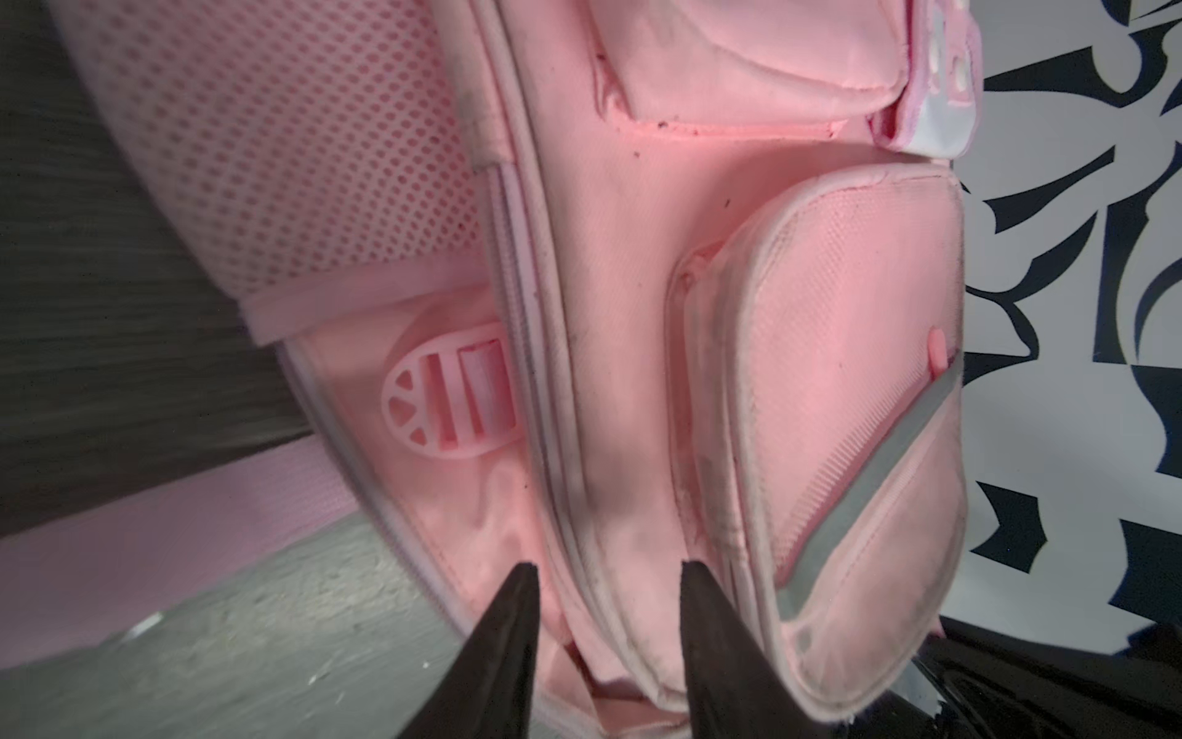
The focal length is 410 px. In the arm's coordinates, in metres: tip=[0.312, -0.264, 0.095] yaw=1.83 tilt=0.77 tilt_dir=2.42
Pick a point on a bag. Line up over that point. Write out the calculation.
Bag: pixel (580, 239)
Going straight down, the gripper lands at: (571, 572)
Error right in the image ≈ -0.002 m
Error up in the image ≈ 0.074 m
Image right, in the arm's axes = (cos(yaw), sin(yaw)) = (cos(1.83), sin(1.83)) = (-0.256, 0.967)
Image up, in the arm's axes = (-sin(yaw), cos(yaw)) = (-0.967, -0.256)
Move = error right × image right + error up × image up = -0.002 × (-0.256, 0.967) + 0.074 × (-0.967, -0.256) = (-0.071, -0.021) m
Goal = tip + move = (0.312, -0.264) + (-0.071, -0.021) = (0.241, -0.285) m
Distance to move = √((-0.071)² + (-0.021)²) = 0.074 m
Lined up before moving (within 0.02 m)? 0.074 ≥ 0.02, so no
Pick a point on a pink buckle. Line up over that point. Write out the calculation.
Pink buckle: pixel (433, 383)
Going straight down, the gripper lands at: (571, 572)
Error right in the image ≈ -0.023 m
Error up in the image ≈ 0.043 m
Image right, in the arm's axes = (cos(yaw), sin(yaw)) = (cos(1.83), sin(1.83)) = (-0.256, 0.967)
Image up, in the arm's axes = (-sin(yaw), cos(yaw)) = (-0.967, -0.256)
Move = error right × image right + error up × image up = -0.023 × (-0.256, 0.967) + 0.043 × (-0.967, -0.256) = (-0.036, -0.033) m
Goal = tip + move = (0.312, -0.264) + (-0.036, -0.033) = (0.276, -0.297) m
Distance to move = √((-0.036)² + (-0.033)²) = 0.049 m
Lined up before moving (within 0.02 m)? 0.049 ≥ 0.02, so no
